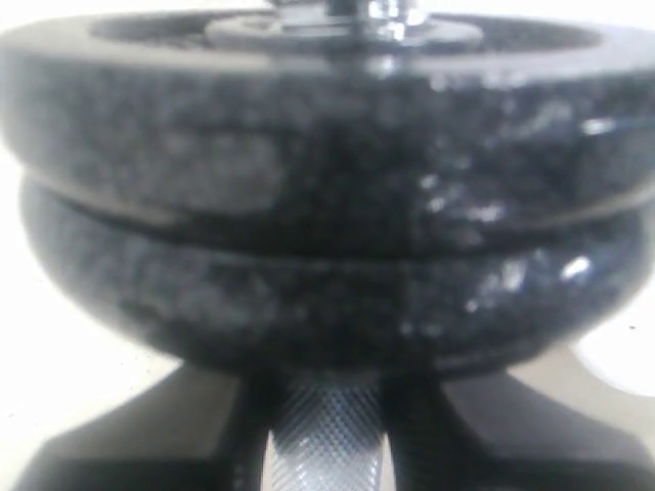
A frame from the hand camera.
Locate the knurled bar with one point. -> 325,430
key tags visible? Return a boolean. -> False
